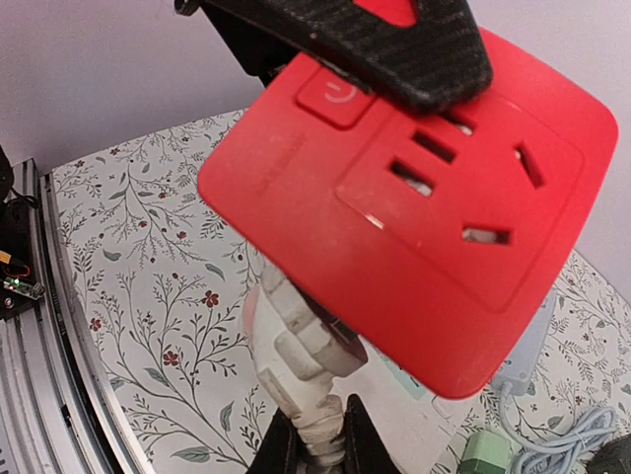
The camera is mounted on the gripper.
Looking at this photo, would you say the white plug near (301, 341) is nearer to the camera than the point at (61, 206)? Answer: Yes.
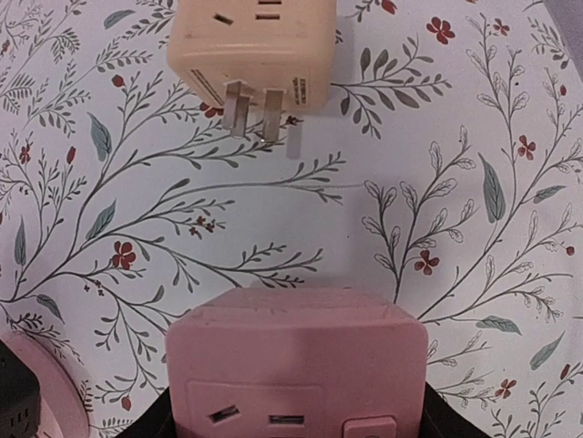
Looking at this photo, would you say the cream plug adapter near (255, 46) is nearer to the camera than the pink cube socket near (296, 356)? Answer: No.
